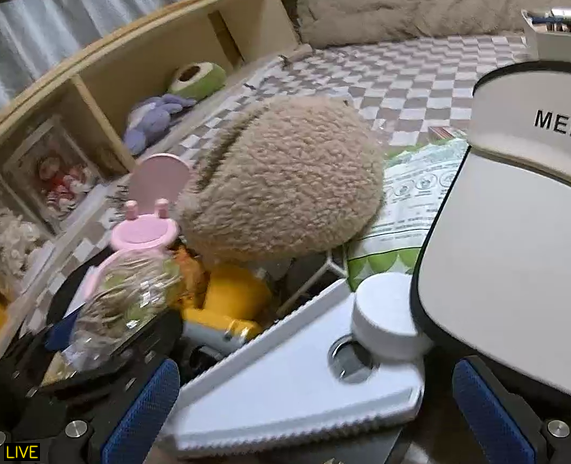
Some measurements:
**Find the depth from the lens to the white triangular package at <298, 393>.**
The depth is 16 cm.

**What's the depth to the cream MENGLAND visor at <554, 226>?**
Close to 11 cm.

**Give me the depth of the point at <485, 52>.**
Somewhere near 55 cm.

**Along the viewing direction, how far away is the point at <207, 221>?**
It's 20 cm away.

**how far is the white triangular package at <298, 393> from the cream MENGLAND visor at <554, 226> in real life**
~15 cm

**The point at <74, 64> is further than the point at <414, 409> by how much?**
It's 36 cm farther away.

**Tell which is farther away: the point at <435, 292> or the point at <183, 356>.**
It would be the point at <183, 356>.

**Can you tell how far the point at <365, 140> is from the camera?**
Roughly 22 cm from the viewpoint.

